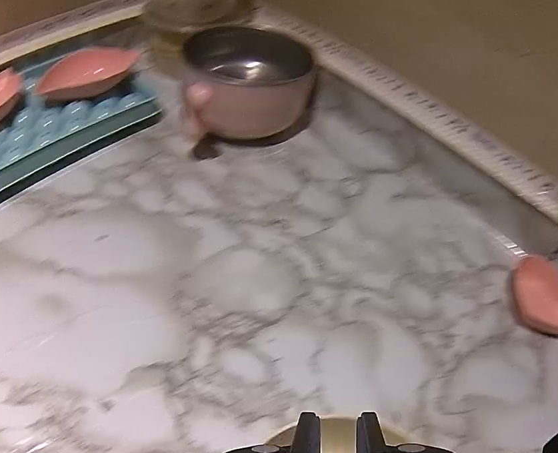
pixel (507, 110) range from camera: 0.381 metres
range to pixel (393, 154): 0.471 metres
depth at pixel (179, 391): 0.282 metres
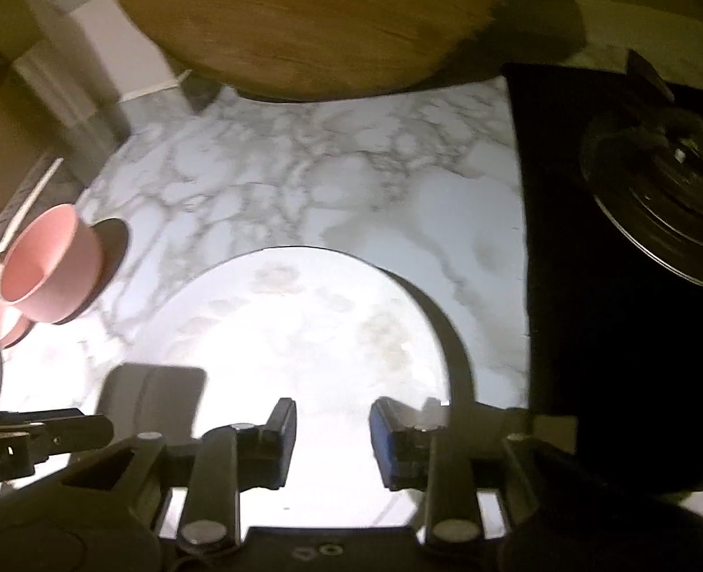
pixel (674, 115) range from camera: 0.238 metres
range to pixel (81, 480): 0.063 metres
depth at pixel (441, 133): 0.347 metres
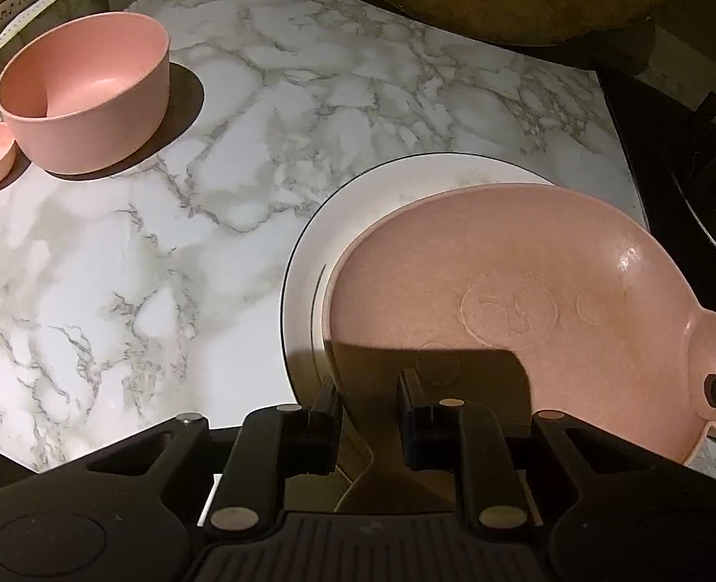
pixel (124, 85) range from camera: 0.263 metres
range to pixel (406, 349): 0.172 metres
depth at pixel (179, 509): 0.069 metres
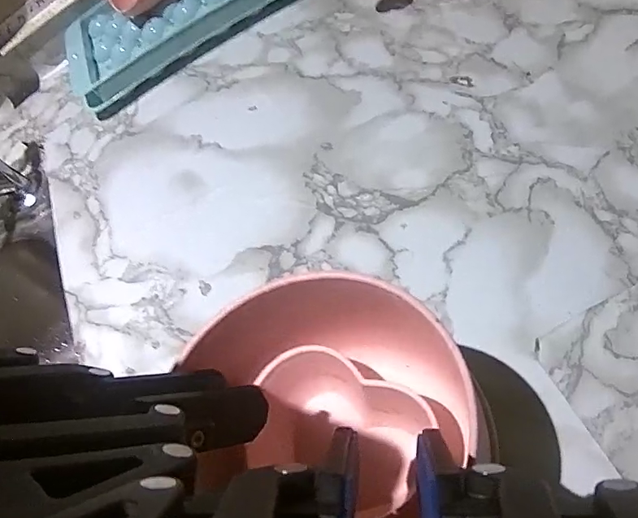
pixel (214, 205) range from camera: 0.358 metres
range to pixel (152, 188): 0.387 metres
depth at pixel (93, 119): 0.458 metres
